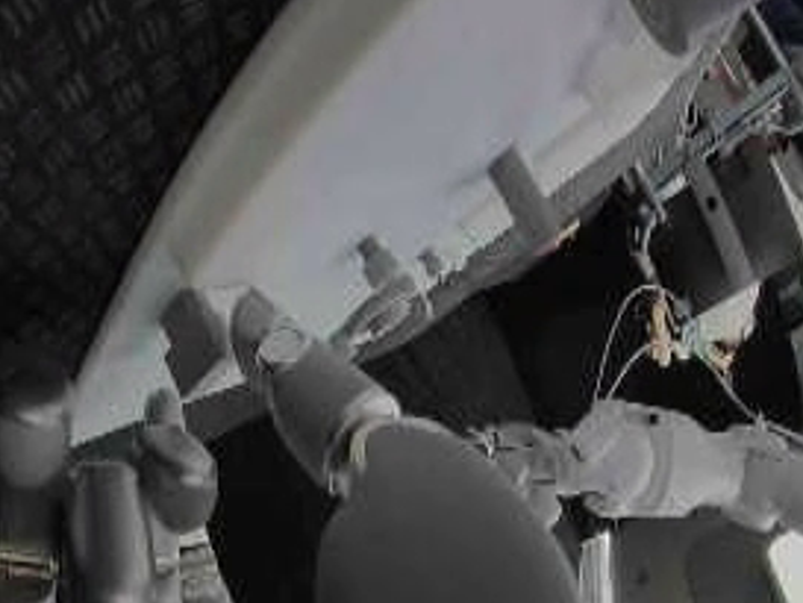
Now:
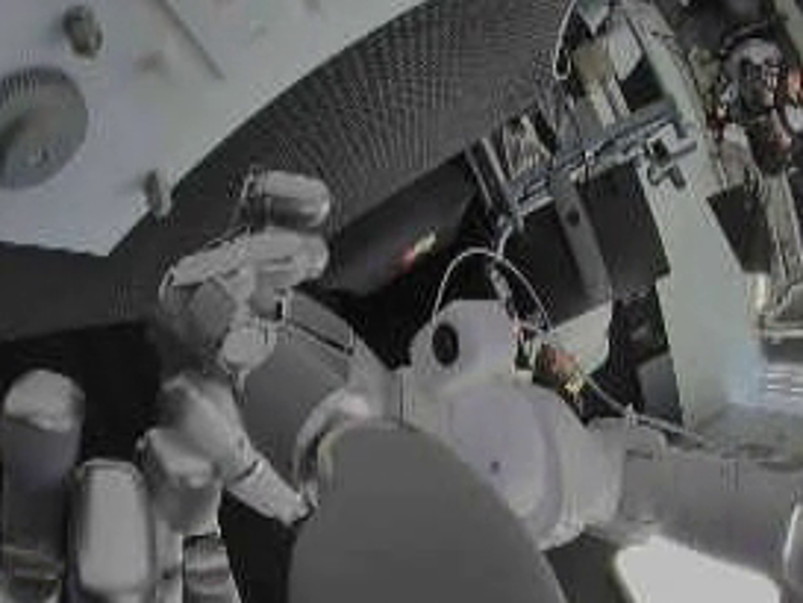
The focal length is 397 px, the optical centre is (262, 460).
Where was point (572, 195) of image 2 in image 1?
[708, 180]
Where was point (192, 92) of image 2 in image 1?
[457, 252]
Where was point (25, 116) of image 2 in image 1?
[391, 306]
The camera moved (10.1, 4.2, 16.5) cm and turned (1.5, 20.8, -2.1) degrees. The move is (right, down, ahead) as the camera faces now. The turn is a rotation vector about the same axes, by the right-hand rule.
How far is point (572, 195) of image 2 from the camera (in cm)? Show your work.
In image 1: (708, 180)
Lens distortion: too large to triangulate
Estimated depth ≈ 84.2 cm
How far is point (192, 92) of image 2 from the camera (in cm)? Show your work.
In image 1: (457, 252)
Lens distortion: too large to triangulate
Estimated depth ≈ 20.2 cm
